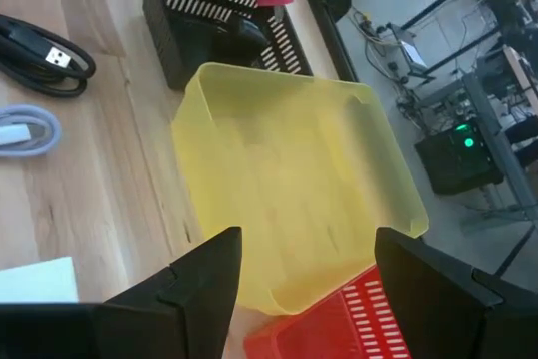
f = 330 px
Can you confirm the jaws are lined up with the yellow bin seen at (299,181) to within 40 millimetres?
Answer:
no
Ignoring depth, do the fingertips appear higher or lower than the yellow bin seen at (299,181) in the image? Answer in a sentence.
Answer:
In the image, the fingertips appear lower than the yellow bin seen at (299,181).
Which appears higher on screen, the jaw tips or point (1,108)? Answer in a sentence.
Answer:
In the photo, point (1,108) appears higher than the jaw tips.
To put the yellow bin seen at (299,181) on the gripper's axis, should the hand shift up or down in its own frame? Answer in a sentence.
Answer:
It's down.
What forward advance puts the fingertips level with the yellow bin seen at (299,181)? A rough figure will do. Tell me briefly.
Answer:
Around 238 millimetres to go.
